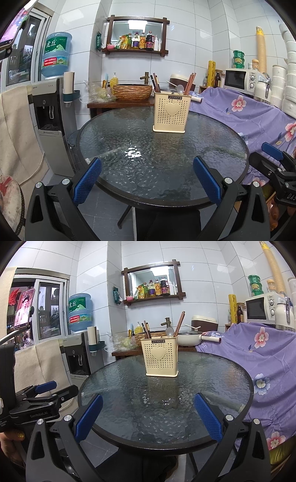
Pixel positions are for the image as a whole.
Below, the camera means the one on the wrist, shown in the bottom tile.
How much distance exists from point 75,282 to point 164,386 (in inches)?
64.19

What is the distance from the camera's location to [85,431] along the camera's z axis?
0.066 metres

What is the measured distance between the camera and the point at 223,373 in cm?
40.4

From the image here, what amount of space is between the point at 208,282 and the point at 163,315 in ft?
2.572

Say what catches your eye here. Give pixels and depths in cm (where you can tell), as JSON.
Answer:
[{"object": "pot", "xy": [188, 336], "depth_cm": 89.8}, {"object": "round glass table", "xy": [129, 389]}, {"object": "water dispenser", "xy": [81, 352]}, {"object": "purple floral cloth", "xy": [258, 356]}, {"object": "metal spoon", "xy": [169, 331], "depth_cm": 45.3}, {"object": "cream perforated utensil holder", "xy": [160, 357], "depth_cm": 43.9}]

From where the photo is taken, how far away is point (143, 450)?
0.532 feet

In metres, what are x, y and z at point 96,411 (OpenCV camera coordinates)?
(-0.048, 0.047, 0.090)

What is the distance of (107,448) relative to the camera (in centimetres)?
72.9

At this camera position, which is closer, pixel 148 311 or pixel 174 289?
pixel 174 289

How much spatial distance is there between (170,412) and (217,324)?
1129 mm

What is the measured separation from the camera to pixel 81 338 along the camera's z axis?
88.1cm

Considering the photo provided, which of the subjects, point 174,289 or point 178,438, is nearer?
point 178,438

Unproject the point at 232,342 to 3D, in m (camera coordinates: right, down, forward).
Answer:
(0.671, -0.145, 0.710)

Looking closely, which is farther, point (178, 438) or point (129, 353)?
point (129, 353)

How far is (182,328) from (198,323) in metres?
0.296

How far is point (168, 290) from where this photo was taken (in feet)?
3.641

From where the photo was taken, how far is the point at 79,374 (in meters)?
1.012

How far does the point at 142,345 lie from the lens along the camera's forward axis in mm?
448
